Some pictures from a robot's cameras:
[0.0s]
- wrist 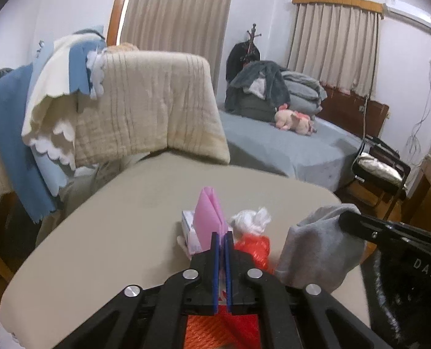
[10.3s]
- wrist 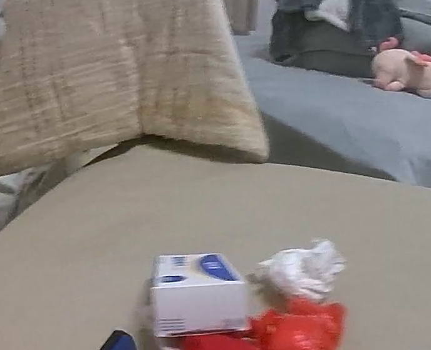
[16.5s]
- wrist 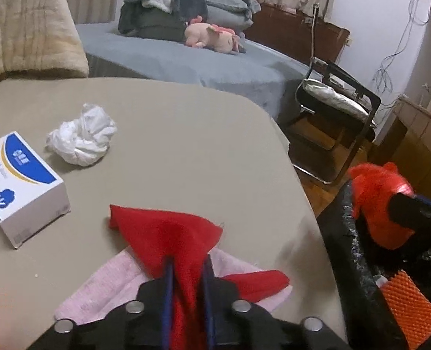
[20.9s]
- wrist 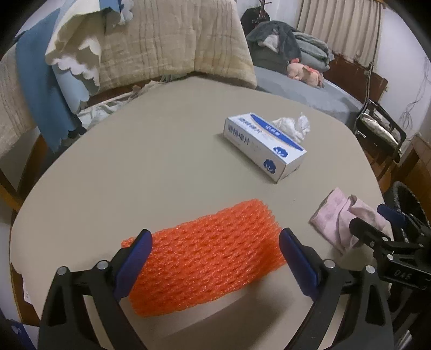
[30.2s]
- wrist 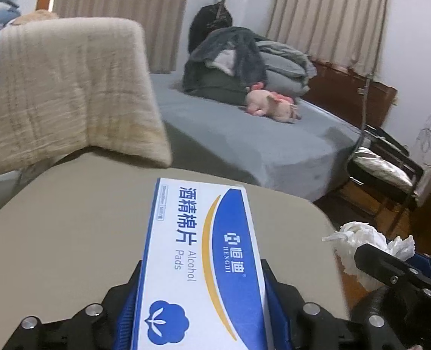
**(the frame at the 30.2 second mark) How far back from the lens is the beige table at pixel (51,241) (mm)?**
250

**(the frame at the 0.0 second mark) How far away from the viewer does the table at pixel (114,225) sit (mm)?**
290

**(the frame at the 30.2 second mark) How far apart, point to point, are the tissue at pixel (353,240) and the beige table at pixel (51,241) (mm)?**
348

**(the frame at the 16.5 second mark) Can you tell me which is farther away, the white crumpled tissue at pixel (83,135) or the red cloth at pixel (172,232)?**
white crumpled tissue

